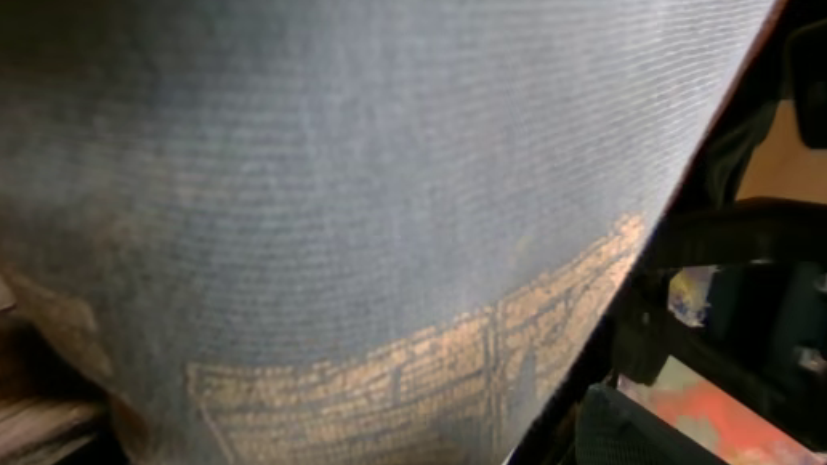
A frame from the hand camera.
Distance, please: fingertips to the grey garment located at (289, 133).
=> 5.7 cm
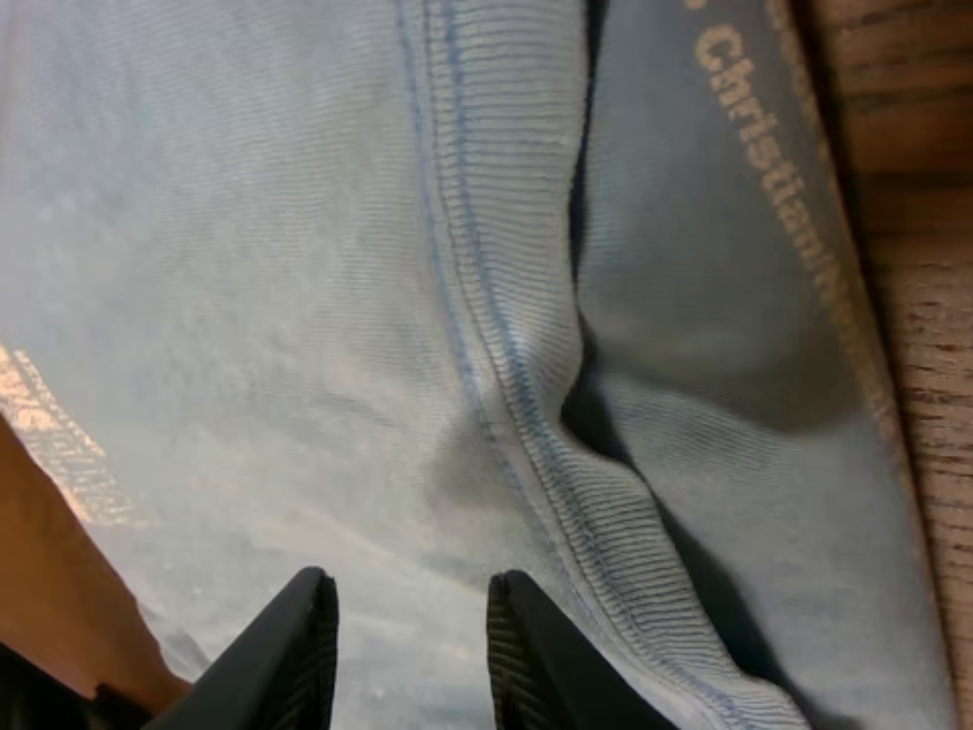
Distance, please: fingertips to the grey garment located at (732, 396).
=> 5.8 cm
